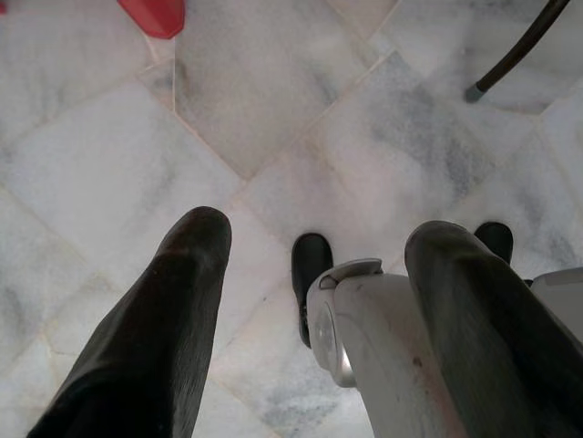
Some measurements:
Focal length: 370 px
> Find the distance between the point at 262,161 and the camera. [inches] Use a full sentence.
Relative to the camera, the point at 262,161 sits at a depth of 24.8 in.
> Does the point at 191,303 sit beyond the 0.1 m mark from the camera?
No
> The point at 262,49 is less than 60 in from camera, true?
Yes
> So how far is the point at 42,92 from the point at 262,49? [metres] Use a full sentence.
In the real scene, the point at 42,92 and the point at 262,49 are separated by 0.380 m, point to point.
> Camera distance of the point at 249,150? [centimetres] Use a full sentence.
Along the camera's viewing axis, the point at 249,150 is 63.0 cm out.
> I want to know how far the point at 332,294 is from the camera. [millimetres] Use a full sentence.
The camera is separated from the point at 332,294 by 292 mm.
